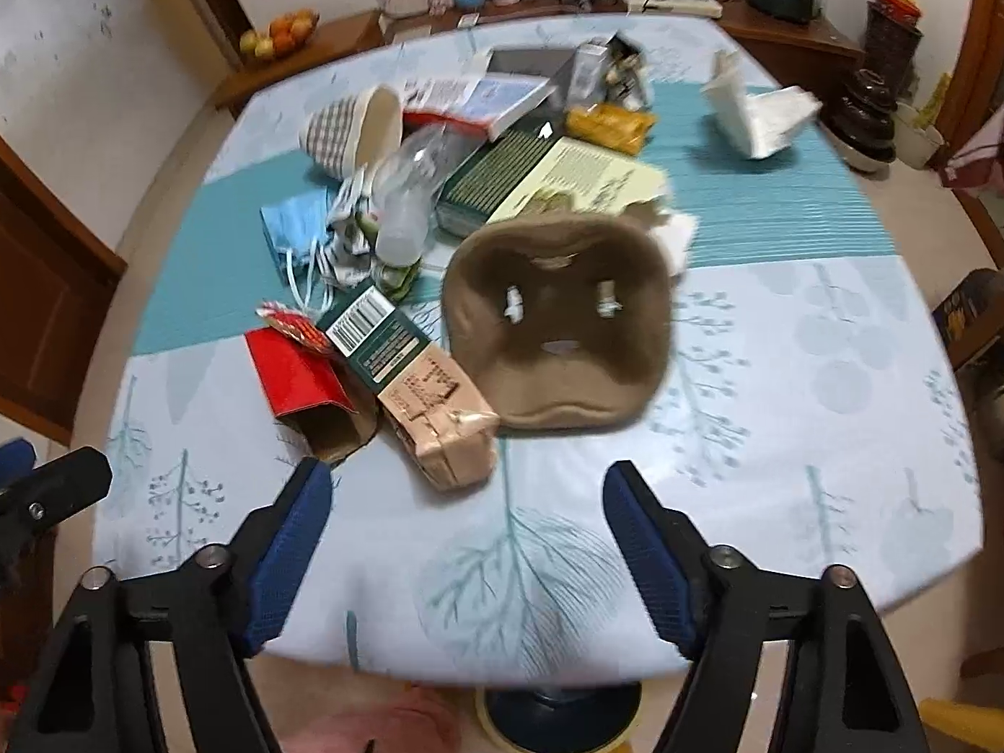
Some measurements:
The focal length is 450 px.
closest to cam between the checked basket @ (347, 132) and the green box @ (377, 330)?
the green box

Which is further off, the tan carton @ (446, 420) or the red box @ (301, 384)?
the red box

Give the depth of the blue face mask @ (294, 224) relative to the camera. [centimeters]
31.7 cm

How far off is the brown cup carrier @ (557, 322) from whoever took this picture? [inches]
8.6 in

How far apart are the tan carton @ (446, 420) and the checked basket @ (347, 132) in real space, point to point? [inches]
9.6 in

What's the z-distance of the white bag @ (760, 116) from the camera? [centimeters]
24.2 cm

